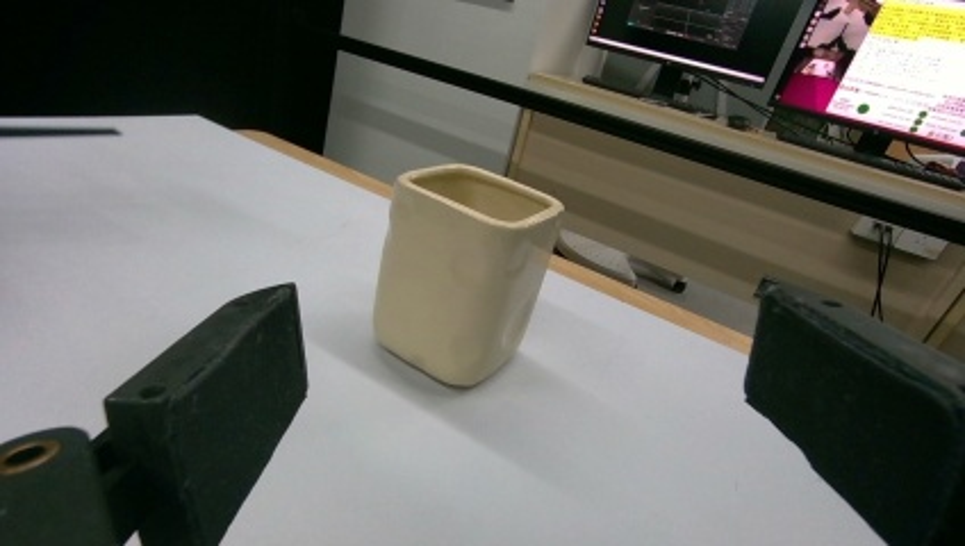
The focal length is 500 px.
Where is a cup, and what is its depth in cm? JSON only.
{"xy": [474, 224], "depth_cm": 23.9}
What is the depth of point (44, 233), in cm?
32.8
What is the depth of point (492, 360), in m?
0.286
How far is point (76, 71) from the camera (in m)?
1.097
